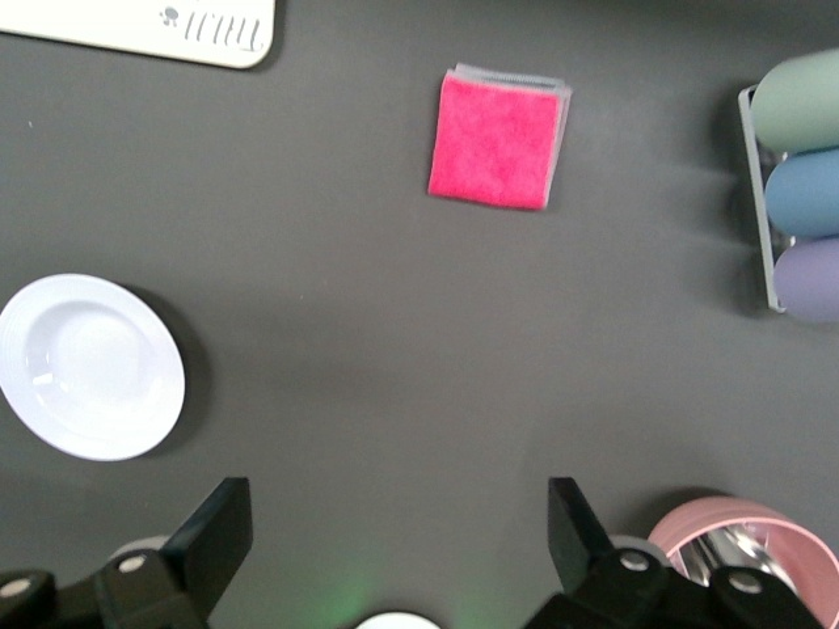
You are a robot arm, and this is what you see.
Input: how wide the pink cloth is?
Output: 123 mm.
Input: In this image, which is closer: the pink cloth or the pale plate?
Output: The pink cloth.
